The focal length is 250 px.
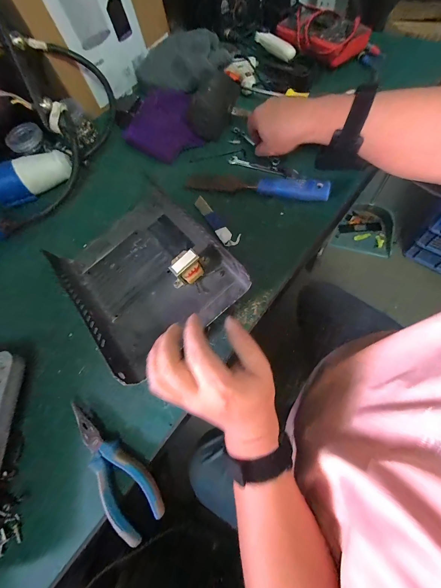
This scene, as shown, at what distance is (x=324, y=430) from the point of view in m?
0.282

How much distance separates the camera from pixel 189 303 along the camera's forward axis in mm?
314

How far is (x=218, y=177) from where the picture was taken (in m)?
0.421

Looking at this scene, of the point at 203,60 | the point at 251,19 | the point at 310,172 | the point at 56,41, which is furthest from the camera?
the point at 251,19

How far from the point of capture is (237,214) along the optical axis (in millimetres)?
386

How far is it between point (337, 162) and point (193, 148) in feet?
0.817

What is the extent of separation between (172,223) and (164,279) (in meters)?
0.087

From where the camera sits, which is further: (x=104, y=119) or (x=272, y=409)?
(x=104, y=119)

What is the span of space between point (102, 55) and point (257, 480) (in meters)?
0.737

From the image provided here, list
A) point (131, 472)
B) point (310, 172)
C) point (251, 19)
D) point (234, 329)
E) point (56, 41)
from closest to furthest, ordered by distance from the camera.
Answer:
1. point (234, 329)
2. point (131, 472)
3. point (310, 172)
4. point (56, 41)
5. point (251, 19)

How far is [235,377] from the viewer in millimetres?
208

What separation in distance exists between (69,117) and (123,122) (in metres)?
0.095

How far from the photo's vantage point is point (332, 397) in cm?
31.1

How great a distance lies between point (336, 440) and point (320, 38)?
69.2 cm

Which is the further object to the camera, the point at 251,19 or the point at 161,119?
the point at 251,19

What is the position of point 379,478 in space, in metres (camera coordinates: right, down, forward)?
(0.119, 0.137, 0.185)

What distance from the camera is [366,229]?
1.255 m

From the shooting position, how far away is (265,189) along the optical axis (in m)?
0.382

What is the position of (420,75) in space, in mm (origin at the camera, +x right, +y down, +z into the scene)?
(431, -473, 536)

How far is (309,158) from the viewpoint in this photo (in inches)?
15.33

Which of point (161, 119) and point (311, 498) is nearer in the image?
point (311, 498)

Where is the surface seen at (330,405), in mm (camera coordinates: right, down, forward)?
(135, 136, 304)

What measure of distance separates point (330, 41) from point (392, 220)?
3.220 feet
